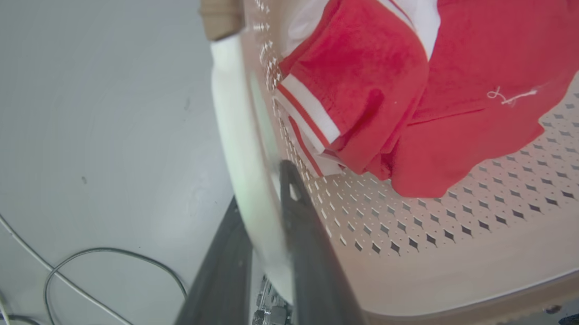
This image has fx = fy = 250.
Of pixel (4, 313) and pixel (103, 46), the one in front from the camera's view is pixel (103, 46).
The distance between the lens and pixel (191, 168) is four hundred fifty-two millimetres.
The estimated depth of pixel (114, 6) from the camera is three hundred seventy-four millimetres.
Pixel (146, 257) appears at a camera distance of four hundred ninety-nine millimetres.
